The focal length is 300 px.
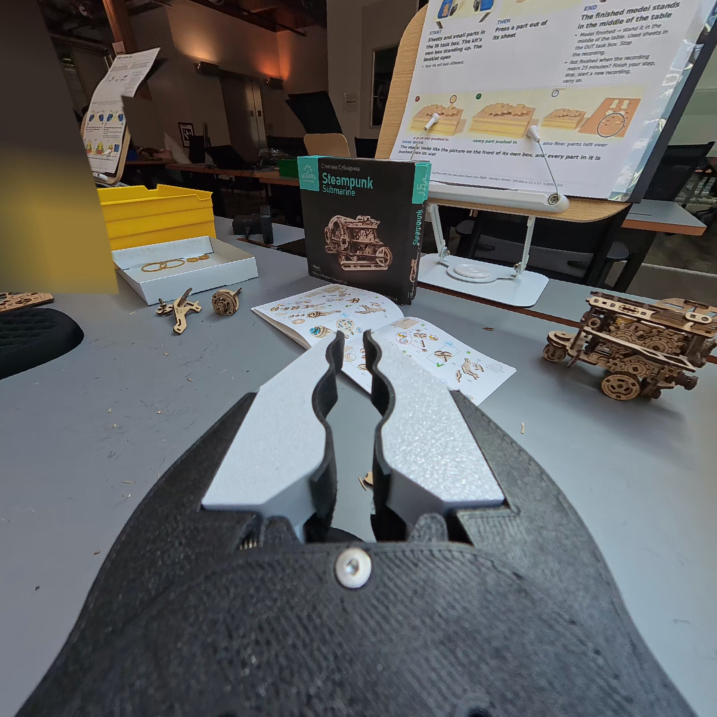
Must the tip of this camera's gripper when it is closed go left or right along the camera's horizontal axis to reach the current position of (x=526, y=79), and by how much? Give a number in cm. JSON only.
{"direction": "right", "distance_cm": 19.5}

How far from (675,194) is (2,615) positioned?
2759 millimetres

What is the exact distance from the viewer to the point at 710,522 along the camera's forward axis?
0.18 metres

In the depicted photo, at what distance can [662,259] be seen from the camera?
10.573 ft

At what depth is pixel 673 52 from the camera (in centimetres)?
28.3

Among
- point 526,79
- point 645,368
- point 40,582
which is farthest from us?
point 526,79

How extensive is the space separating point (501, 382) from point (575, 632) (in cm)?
27.1

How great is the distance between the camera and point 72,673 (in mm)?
43

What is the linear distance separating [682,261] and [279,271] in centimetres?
448.2

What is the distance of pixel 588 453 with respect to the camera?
0.23 meters

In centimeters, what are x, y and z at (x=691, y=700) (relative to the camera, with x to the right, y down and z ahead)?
(13.8, 14.2, 12.5)

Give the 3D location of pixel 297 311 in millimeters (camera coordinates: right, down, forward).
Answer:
(-78, -60, 383)

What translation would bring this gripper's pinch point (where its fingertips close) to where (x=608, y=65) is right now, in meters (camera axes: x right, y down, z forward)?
(0.258, -0.286, 0.155)

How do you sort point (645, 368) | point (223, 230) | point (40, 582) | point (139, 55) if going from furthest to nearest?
point (139, 55)
point (223, 230)
point (645, 368)
point (40, 582)

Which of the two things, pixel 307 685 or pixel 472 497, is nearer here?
pixel 307 685

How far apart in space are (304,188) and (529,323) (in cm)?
36.4

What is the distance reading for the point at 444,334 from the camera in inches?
13.84

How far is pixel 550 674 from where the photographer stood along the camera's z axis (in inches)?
1.56

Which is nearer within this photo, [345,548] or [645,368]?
[345,548]

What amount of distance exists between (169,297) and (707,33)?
2.086 ft

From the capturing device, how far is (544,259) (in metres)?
1.15

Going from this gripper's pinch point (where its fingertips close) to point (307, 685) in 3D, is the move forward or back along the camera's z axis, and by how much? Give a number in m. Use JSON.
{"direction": "back", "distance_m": 0.114}

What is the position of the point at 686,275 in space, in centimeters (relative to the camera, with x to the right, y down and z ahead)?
(310.0, -79.0, 284.6)

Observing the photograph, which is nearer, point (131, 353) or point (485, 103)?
point (131, 353)

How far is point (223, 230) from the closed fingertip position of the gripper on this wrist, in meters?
0.78

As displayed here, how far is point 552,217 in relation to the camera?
1.158 ft

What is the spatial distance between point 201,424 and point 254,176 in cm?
242.9
